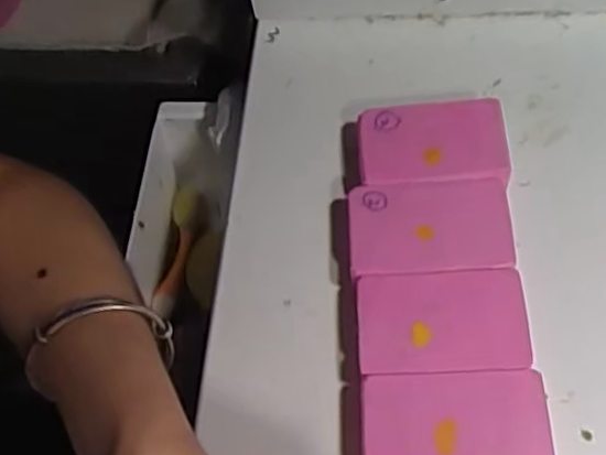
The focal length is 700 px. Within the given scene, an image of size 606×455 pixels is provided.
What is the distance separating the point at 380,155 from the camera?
1.062ft

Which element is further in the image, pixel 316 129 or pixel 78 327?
pixel 316 129

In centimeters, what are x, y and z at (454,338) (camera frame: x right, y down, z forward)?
(6.0, 4.4, 27.6)

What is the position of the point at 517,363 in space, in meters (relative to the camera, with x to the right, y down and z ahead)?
(0.083, 0.052, 0.267)

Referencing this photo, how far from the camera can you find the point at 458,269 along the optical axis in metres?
0.292

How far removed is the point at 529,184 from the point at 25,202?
0.758ft

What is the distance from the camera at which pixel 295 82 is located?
1.230 feet

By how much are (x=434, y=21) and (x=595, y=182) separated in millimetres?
129

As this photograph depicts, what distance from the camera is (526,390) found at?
0.263 meters

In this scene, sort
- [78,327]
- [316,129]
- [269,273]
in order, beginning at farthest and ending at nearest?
[316,129], [269,273], [78,327]

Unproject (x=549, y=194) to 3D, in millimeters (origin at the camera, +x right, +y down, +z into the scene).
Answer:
(116, -16, 328)

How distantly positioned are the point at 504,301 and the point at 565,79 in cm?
13.9

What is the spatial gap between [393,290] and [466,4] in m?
0.178

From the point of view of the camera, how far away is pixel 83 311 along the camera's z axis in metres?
0.272

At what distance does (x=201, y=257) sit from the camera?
44.0 cm

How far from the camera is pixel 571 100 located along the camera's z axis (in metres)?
0.352

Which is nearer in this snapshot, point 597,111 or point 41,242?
point 41,242

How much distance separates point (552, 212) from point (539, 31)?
0.111 m

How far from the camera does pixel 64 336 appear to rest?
269mm

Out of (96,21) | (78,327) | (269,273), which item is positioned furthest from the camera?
(96,21)

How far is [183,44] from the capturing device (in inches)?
19.26

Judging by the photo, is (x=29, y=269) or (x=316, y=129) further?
(x=316, y=129)
